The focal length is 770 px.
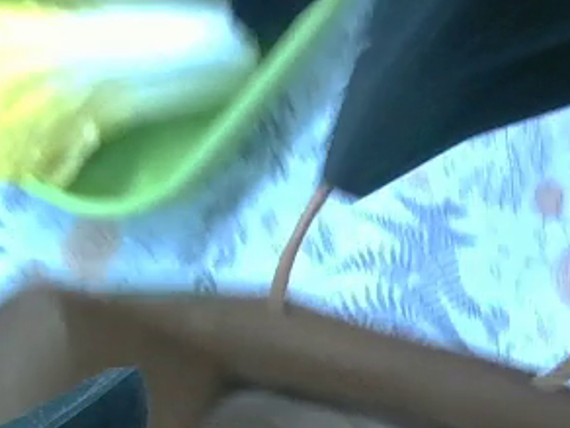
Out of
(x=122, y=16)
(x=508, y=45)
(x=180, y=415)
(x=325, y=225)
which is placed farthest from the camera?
(x=325, y=225)

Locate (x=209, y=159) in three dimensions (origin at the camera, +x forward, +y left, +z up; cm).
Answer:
(43.9, 4.1, 2.9)

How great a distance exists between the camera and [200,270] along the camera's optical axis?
0.49 meters

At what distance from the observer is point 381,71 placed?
0.424ft

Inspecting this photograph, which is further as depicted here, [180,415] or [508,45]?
[180,415]

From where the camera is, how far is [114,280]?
0.50m

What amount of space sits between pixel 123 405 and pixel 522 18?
0.10m

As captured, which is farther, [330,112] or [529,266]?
[330,112]

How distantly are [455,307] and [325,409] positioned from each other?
0.10 meters

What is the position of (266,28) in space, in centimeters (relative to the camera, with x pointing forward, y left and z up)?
(18.6, 0.4, 4.3)

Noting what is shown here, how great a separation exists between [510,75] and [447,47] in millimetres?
21

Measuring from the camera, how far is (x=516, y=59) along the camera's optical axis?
0.447 ft

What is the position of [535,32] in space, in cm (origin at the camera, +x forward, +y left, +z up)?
(12.8, -4.2, 3.0)

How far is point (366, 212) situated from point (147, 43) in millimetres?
159

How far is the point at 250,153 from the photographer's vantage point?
502 millimetres

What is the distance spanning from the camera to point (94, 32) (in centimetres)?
43.1

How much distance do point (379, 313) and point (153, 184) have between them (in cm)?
16.6

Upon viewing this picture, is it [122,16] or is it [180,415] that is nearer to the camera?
[180,415]

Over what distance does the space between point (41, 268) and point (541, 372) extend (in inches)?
12.61

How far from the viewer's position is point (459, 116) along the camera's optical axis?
0.482 feet

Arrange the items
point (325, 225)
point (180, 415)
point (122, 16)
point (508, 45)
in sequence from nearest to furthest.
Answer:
point (508, 45), point (180, 415), point (122, 16), point (325, 225)

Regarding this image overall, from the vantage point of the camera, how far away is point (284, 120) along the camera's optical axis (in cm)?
50.3

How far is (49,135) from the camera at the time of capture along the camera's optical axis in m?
0.43
